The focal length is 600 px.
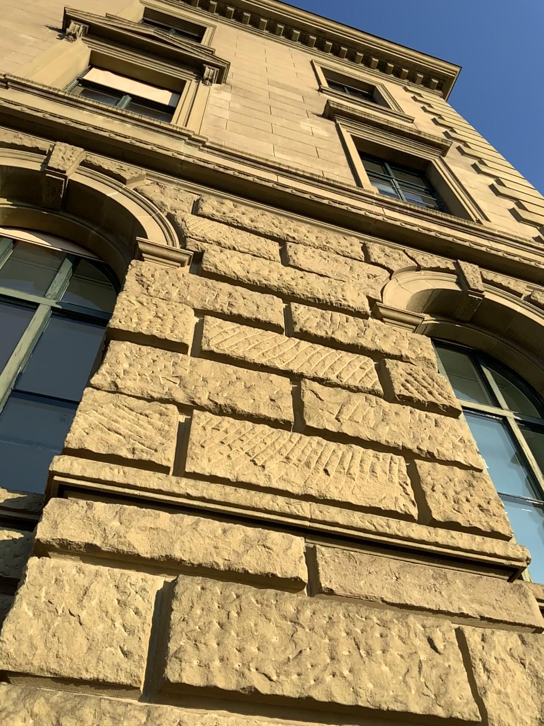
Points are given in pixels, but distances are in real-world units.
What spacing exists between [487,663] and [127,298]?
2891 millimetres

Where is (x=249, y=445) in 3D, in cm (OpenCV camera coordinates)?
(-11, 47, 321)

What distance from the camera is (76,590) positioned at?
2295 millimetres

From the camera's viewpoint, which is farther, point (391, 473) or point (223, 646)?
point (391, 473)

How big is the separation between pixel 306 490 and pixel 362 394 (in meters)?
1.02

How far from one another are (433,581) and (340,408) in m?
1.17

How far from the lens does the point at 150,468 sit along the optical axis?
2.86m

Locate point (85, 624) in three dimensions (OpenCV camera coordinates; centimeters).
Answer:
(-68, 97, 220)

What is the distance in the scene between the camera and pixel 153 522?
2631 millimetres

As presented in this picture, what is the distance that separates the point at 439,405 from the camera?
403cm

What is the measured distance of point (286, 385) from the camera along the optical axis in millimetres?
3730

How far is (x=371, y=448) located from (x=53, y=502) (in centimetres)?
177

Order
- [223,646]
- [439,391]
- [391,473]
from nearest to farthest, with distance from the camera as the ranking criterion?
[223,646] < [391,473] < [439,391]

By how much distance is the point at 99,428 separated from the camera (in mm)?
2953

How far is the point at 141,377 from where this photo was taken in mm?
3387

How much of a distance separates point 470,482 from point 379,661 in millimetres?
1362

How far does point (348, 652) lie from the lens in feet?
7.84

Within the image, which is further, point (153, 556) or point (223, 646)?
point (153, 556)

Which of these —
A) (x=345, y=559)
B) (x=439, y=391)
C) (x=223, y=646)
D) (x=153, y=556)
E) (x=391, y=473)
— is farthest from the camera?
(x=439, y=391)

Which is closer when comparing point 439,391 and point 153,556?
point 153,556

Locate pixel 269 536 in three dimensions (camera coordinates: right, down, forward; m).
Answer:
(-0.01, 0.83, 2.79)

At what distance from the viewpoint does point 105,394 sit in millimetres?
3176

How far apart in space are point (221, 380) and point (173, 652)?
168 centimetres
